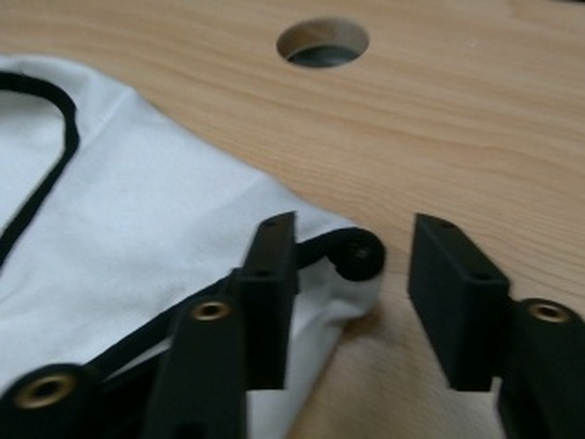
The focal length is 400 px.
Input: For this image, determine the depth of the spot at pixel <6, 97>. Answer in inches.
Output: 7.7
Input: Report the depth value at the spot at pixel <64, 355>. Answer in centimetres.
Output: 12.4
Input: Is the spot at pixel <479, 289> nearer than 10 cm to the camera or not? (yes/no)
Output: yes
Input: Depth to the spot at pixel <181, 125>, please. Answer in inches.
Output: 7.2
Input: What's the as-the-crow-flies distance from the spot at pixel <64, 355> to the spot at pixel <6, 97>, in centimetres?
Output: 13.8
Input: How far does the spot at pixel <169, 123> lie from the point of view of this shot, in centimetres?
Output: 17.8
